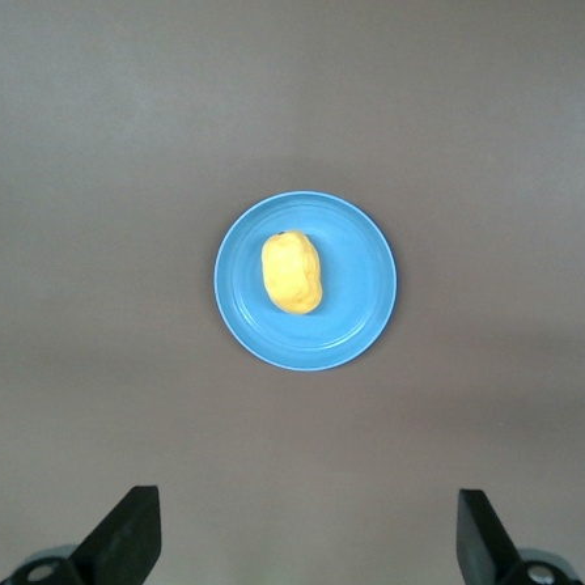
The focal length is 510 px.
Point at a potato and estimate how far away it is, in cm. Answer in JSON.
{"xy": [292, 274], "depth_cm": 52.5}
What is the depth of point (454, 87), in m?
0.53
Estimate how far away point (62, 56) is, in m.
0.52
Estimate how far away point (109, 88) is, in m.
0.53
